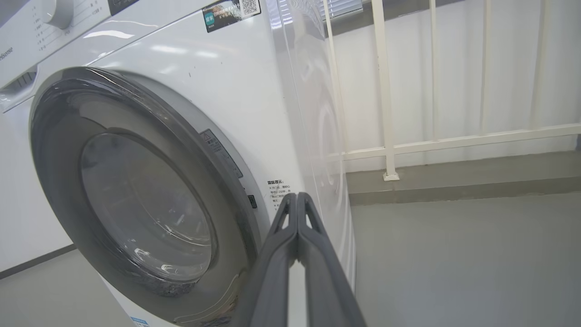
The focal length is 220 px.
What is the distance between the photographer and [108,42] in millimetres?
268

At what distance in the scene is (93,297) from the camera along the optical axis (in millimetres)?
844

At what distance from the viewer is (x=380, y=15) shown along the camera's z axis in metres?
0.785

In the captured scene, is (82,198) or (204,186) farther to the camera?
(82,198)

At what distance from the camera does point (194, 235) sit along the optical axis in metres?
0.410

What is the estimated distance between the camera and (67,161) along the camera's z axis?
353 millimetres

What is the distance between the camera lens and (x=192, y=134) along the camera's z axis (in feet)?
0.758

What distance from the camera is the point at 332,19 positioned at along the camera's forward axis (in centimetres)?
85.8

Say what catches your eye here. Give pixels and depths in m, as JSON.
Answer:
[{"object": "white railing", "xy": [386, 91], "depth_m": 0.872}]

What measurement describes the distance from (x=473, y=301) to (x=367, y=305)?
0.814 feet

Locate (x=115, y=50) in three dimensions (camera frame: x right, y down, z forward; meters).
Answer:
(-0.214, -0.139, 0.267)

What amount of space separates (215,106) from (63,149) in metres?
0.290

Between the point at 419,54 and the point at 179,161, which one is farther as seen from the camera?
the point at 419,54

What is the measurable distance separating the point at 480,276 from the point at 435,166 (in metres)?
0.570

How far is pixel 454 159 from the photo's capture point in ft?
3.259

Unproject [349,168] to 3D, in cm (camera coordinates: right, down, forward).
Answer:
(30.3, 3.1, 110.5)

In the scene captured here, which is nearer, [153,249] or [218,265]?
[218,265]

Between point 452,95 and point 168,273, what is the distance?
106.9cm
